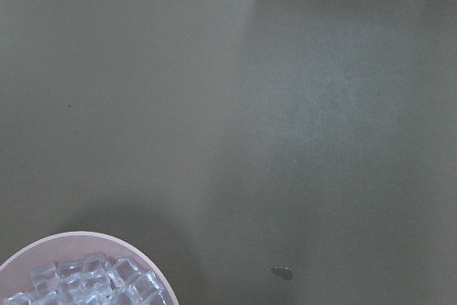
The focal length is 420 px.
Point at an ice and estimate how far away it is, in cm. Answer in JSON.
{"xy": [43, 277], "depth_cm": 40.8}
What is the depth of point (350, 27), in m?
0.500
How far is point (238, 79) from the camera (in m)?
0.504
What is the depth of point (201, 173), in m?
0.475
